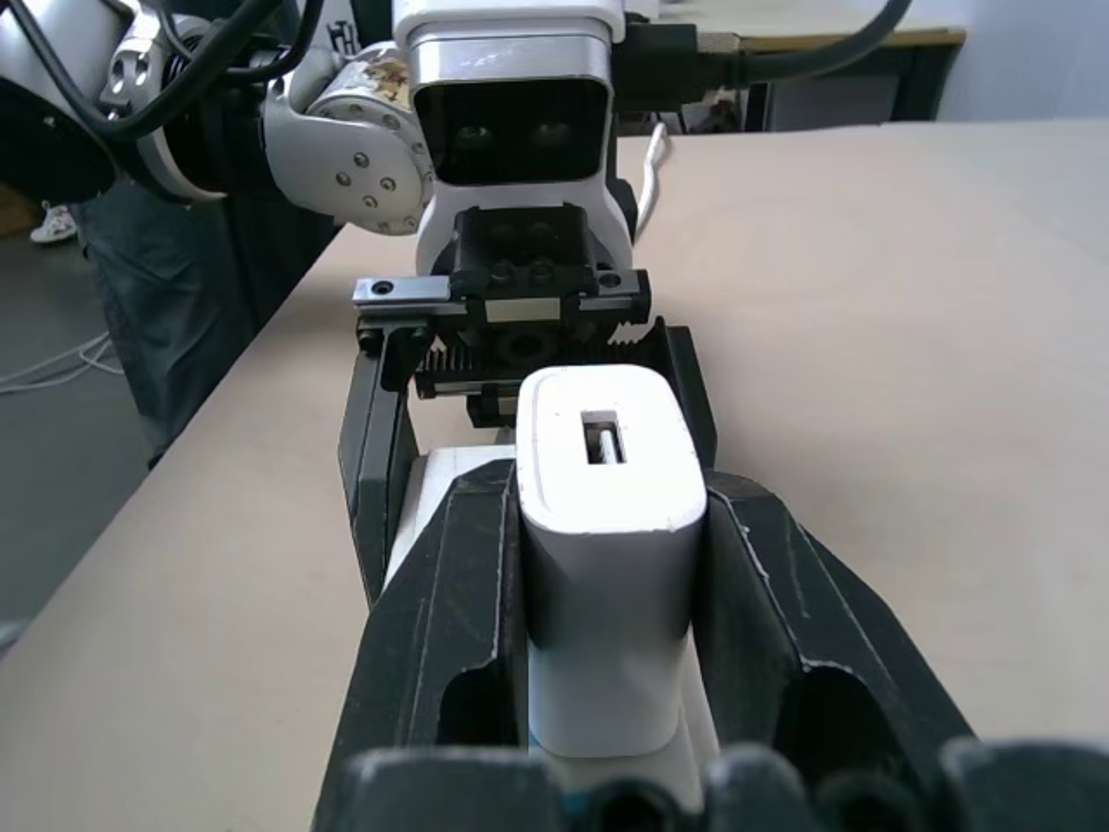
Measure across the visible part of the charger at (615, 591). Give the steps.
Real size ≈ 5.5 cm
Edges: (605, 367), (624, 755)
Apparent size = √((624 - 605)² + (755 - 367)²) = 388 px
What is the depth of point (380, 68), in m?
0.240
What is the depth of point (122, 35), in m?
0.255
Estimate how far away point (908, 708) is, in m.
0.058
